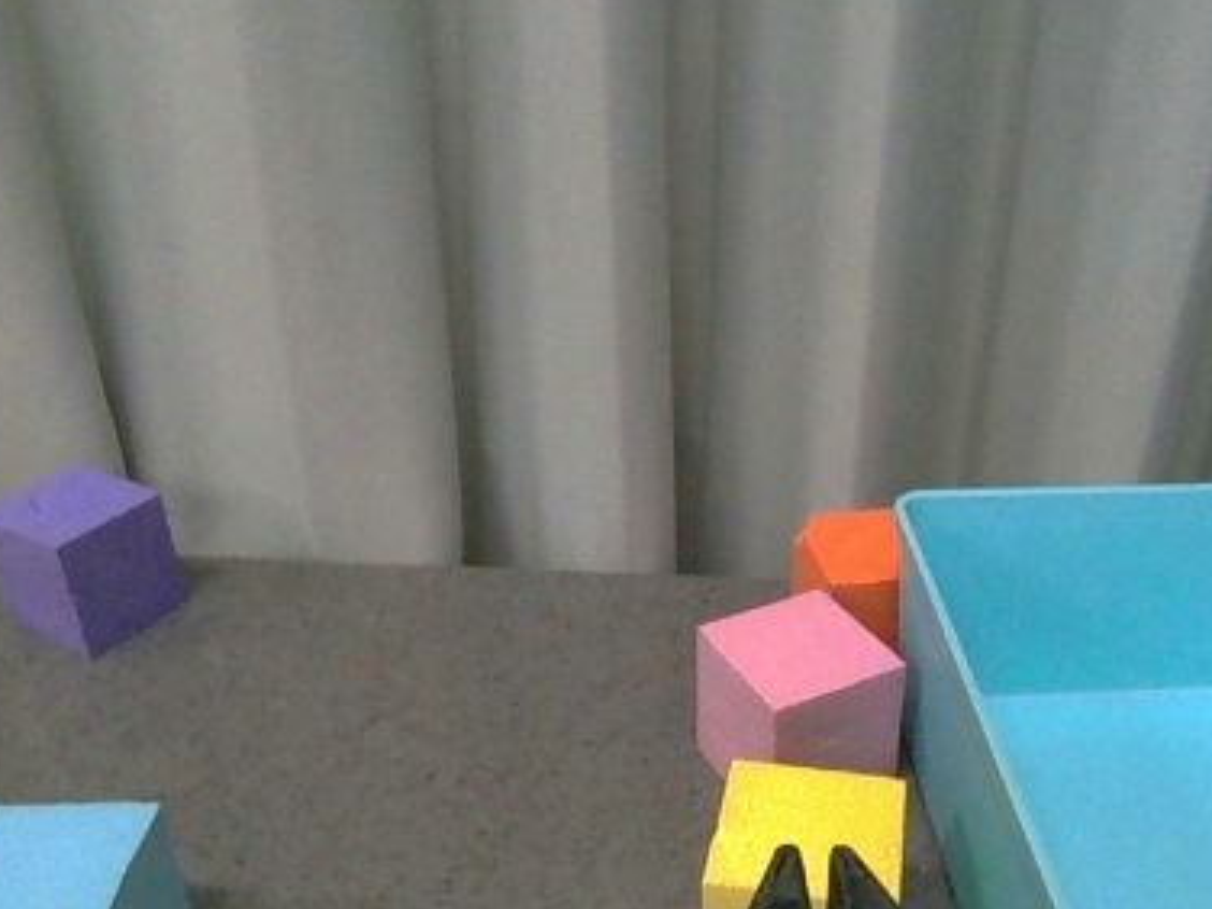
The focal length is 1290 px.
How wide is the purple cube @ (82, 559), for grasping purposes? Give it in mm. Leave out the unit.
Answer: 83
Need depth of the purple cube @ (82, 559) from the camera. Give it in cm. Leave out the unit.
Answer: 58.4
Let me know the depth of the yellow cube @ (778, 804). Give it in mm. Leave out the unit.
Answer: 421
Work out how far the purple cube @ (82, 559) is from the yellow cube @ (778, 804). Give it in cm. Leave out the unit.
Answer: 35.6
